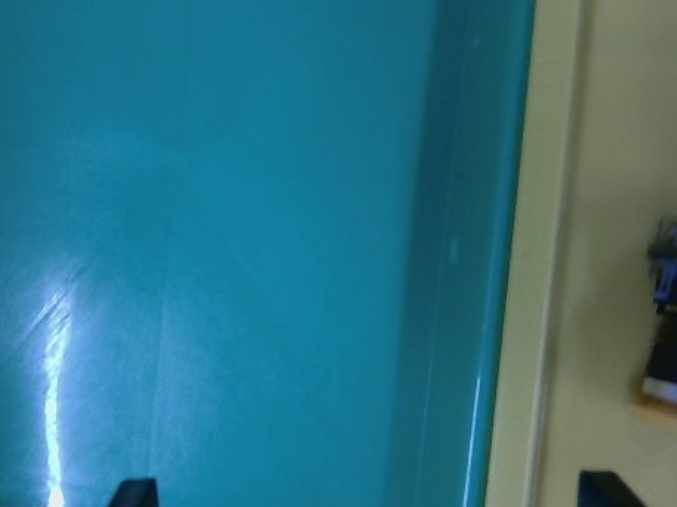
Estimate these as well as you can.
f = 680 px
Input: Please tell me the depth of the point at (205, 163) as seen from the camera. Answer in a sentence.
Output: The point at (205, 163) sits about 26.0 cm away.
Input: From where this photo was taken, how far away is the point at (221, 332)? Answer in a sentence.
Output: It's 26.4 cm away.
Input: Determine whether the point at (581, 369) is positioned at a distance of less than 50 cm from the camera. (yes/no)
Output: Yes
